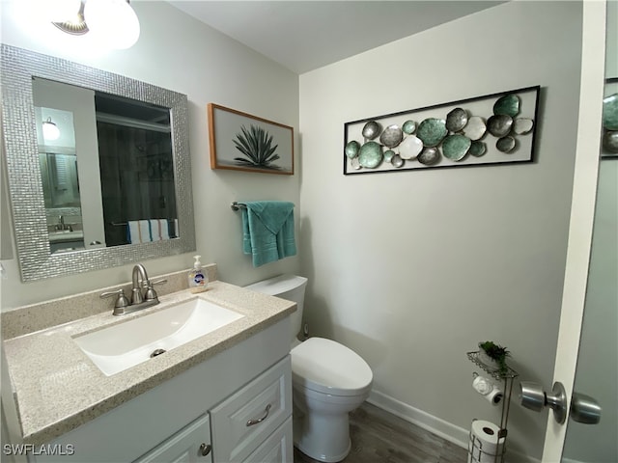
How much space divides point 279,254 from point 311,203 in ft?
1.50

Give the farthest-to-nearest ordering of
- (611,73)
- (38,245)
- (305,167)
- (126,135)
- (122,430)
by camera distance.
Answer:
1. (305,167)
2. (126,135)
3. (38,245)
4. (122,430)
5. (611,73)

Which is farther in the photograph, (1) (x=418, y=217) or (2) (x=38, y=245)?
(1) (x=418, y=217)

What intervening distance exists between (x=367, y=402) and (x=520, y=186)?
1546 mm

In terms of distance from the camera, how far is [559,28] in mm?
1093

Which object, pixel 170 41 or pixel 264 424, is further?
pixel 170 41

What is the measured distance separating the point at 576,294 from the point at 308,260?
4.99 ft

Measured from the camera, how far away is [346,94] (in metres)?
1.65

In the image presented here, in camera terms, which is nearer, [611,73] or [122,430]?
[611,73]

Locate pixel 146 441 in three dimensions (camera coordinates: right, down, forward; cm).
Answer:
(-41, 52, 67)

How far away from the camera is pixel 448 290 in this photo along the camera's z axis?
143 cm

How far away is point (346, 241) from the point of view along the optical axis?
175cm

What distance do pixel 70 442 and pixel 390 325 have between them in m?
1.46

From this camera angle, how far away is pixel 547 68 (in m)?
1.12

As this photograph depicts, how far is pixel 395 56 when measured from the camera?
1.46m

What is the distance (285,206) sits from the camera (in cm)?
167

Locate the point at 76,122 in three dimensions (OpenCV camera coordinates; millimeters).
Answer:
(-821, -387, 953)

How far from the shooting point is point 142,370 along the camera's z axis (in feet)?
2.20

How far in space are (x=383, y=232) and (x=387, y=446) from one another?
116 centimetres

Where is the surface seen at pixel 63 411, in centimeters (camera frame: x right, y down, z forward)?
(-50, 37, 55)

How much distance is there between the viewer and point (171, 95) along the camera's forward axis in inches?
46.7

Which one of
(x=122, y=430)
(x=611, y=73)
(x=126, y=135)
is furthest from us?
(x=126, y=135)

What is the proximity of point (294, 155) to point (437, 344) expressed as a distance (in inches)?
57.0
